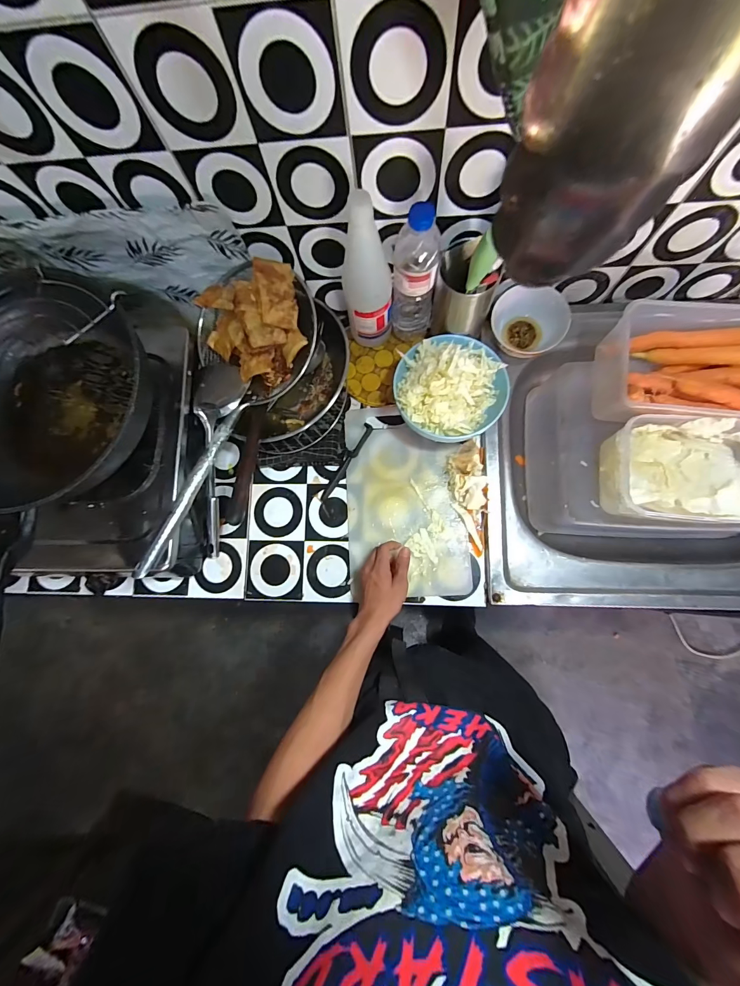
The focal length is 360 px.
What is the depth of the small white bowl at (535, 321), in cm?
57.4
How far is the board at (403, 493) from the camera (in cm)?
59.8
